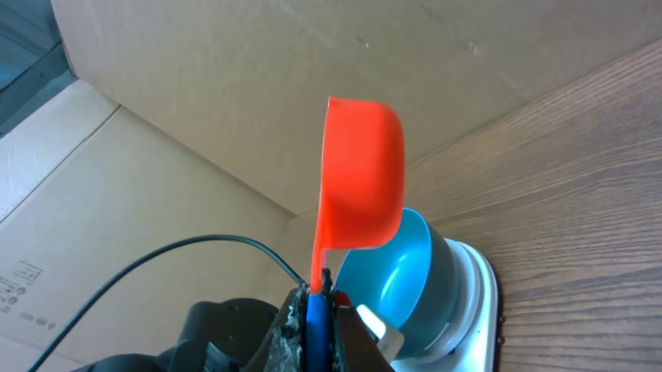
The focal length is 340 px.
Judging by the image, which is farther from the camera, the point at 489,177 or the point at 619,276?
the point at 489,177

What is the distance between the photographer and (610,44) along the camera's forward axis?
37.0 centimetres

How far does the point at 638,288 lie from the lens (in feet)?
0.82

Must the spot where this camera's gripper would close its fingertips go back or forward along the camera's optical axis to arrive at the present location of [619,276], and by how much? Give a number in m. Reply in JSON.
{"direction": "forward", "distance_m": 0.169}

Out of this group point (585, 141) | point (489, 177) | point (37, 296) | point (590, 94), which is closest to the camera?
point (585, 141)

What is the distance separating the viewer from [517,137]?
44.2 centimetres

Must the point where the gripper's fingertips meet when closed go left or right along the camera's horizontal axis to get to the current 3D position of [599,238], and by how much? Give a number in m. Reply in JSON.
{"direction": "right", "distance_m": 0.238}

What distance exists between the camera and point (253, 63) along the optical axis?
584 millimetres

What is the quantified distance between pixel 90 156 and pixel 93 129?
3.23 inches

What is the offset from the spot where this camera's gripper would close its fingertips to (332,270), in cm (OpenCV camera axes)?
(0.9, 14.1, 59.4)

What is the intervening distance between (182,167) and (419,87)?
30.31 inches

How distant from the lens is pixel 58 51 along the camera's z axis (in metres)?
2.20

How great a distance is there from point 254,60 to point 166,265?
648 millimetres

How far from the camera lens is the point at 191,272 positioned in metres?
0.96

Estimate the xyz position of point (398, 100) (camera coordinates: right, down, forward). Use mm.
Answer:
(114, -135, 544)

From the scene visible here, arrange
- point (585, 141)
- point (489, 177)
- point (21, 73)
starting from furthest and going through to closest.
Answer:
point (21, 73) > point (489, 177) > point (585, 141)

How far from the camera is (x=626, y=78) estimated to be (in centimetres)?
35.4

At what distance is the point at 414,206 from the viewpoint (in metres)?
0.56

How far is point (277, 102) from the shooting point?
65.0 cm

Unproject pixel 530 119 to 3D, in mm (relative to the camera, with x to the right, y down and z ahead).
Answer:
(266, -86, 440)

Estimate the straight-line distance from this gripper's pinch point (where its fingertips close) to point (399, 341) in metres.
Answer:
0.19

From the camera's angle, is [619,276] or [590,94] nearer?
[619,276]

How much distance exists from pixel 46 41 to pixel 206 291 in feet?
7.06

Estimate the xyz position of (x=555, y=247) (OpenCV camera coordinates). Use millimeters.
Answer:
(219, 61, 321)

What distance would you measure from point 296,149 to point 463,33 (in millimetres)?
431

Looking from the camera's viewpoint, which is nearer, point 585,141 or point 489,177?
point 585,141

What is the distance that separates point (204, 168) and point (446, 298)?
891 mm
